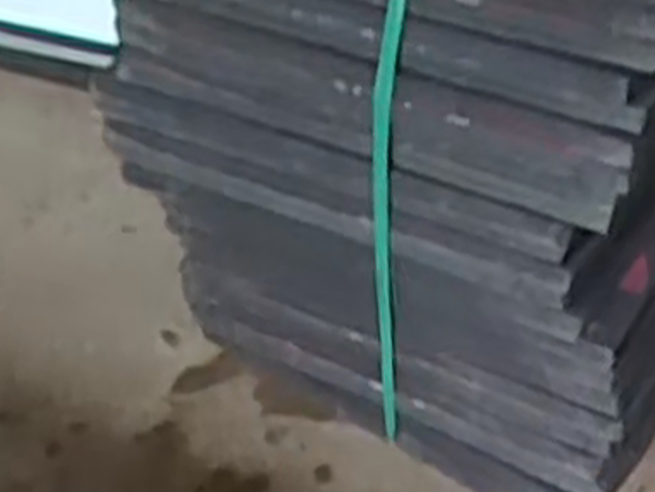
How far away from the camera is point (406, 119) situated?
617 mm

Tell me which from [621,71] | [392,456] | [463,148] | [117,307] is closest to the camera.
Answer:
[621,71]

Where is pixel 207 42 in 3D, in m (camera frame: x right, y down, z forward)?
(-0.059, -0.102, 0.657)

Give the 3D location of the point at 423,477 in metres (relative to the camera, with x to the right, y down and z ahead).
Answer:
(0.056, 0.135, 0.739)

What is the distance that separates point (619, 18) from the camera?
562mm

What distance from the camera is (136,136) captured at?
0.73 meters

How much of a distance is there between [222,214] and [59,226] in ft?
0.86

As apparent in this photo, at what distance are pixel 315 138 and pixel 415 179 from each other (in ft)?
0.20

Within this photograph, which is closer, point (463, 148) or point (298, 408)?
point (463, 148)

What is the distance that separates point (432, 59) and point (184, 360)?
31.8 cm

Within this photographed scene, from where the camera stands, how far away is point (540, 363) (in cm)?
64.5

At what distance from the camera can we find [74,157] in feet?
3.51

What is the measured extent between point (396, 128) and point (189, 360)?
27.4 centimetres

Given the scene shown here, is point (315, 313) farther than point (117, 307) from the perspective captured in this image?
No

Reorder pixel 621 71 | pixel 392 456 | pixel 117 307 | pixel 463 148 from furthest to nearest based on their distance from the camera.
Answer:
1. pixel 117 307
2. pixel 392 456
3. pixel 463 148
4. pixel 621 71

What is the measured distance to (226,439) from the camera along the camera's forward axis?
770mm

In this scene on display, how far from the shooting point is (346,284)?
0.70 meters

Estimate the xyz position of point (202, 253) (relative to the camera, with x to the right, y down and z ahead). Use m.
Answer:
(-0.071, 0.005, 0.751)

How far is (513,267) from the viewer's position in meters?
0.62

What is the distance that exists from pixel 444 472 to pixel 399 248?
0.499 feet

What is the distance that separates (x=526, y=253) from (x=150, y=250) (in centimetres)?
39.1

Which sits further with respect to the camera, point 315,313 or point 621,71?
point 315,313

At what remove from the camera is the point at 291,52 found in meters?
0.64
